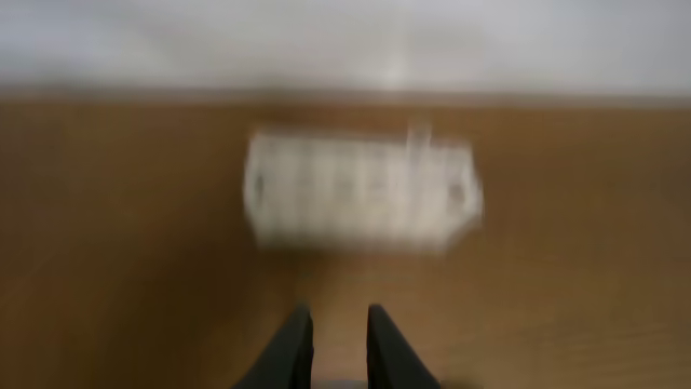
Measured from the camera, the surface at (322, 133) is 386 mm away.
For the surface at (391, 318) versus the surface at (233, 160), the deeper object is the surface at (233, 160).
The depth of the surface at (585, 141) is 411 mm.
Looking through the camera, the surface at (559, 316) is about 326 mm away.
